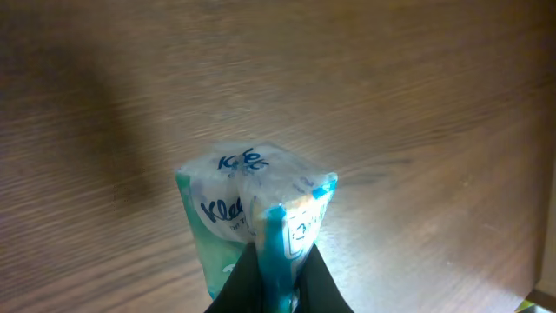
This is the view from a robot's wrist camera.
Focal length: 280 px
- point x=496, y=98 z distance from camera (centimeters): 33.7
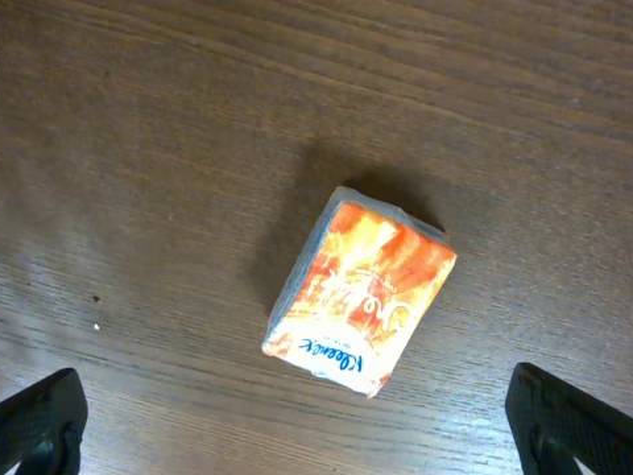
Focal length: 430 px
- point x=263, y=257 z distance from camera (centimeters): 19.6
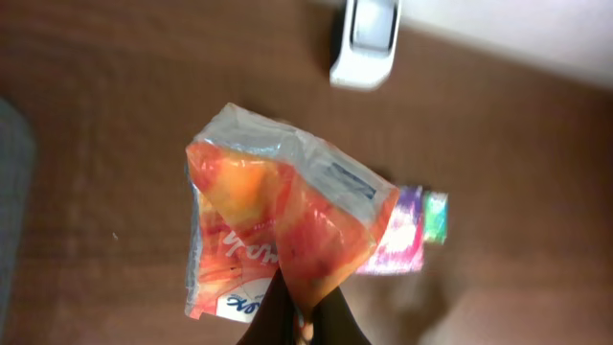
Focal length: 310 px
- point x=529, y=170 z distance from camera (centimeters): 67.3
